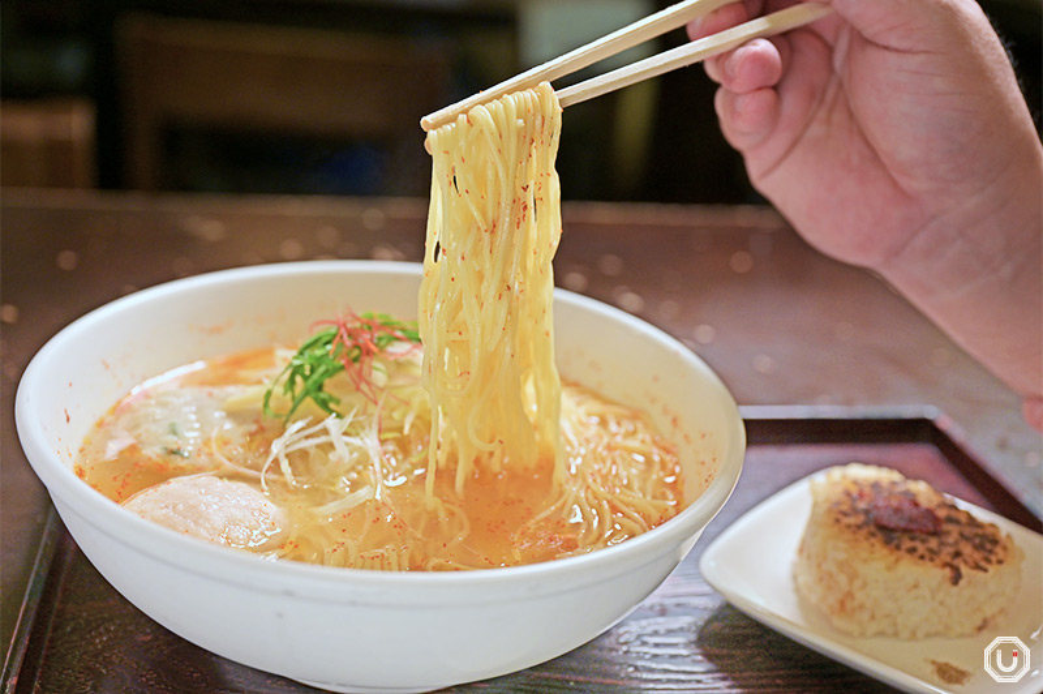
Operator: Guess how far the bowl rim is from the lens.
Robot: 42.5 cm
Operator: Let me know the depth of the spot at pixel (528, 478).
Robot: 57.0 cm
Operator: Depth estimate for the spot at pixel (201, 502), please.
Robot: 50.6 cm
Operator: What's the distance to the spot at pixel (537, 107) from the camera position?
Robot: 53.5 cm
Operator: Along the viewing direction, how far away is the spot at pixel (505, 183)?
Robot: 53.7 cm
